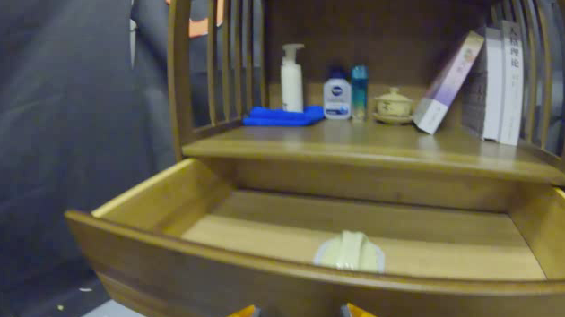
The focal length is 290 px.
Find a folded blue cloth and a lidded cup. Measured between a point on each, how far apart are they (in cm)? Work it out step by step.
Folded blue cloth: at (283, 115), depth: about 53.4 cm
Lidded cup: at (393, 106), depth: about 53.1 cm
Offset in the image plane: about 21.8 cm
Depth offset = 53.4 - 53.1 = 0.3 cm
Straight-line distance = sqrt(offset in the image plane^2 + depth offset^2) = sqrt(21.8^2 + 0.3^2) = 21.8 cm
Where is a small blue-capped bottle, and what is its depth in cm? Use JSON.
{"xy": [336, 95], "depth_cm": 59.3}
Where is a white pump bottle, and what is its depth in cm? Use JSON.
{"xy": [291, 78], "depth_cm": 56.0}
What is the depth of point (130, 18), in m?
0.817
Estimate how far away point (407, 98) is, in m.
0.541
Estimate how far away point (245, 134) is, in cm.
45.5
